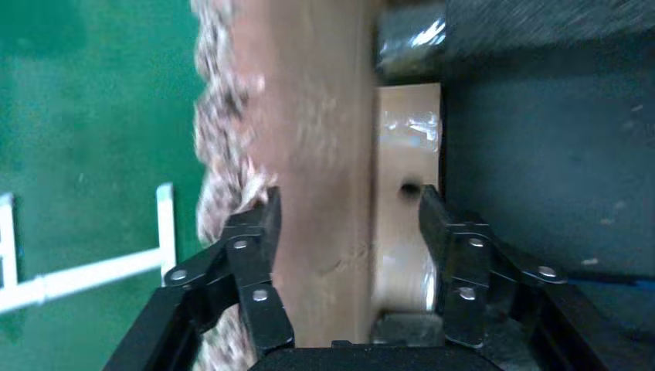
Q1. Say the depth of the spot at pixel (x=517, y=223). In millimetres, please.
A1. 278 mm

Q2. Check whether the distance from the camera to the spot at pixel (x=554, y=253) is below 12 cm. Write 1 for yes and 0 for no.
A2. 0

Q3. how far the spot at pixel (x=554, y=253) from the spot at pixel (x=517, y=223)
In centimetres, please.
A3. 3.6 cm

